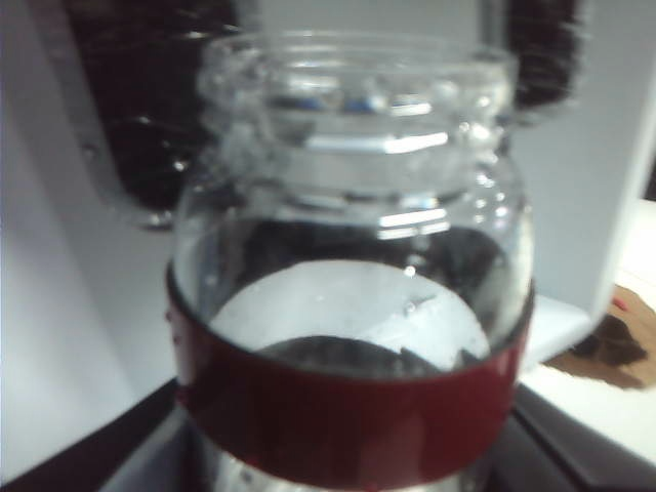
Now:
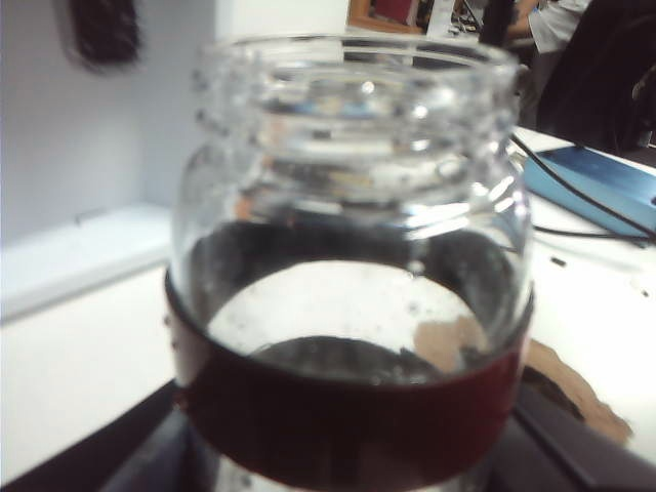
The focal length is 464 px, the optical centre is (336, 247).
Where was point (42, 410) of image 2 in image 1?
out of view
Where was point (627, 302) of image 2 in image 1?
out of view
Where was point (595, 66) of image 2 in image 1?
out of view
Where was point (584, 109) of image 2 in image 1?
out of view
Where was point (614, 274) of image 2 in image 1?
out of view
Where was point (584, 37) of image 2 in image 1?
out of view
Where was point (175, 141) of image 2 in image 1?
[569, 224]
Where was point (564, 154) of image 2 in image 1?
out of view
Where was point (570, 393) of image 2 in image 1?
out of view
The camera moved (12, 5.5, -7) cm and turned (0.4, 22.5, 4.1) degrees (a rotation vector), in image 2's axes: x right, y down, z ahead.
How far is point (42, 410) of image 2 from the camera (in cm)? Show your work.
Match in image 1: out of view, so can't triangulate
Depth by eye ~ 23.2 cm
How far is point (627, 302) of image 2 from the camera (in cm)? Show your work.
Match in image 1: out of view, so can't triangulate
Depth by eye ~ 35.8 cm
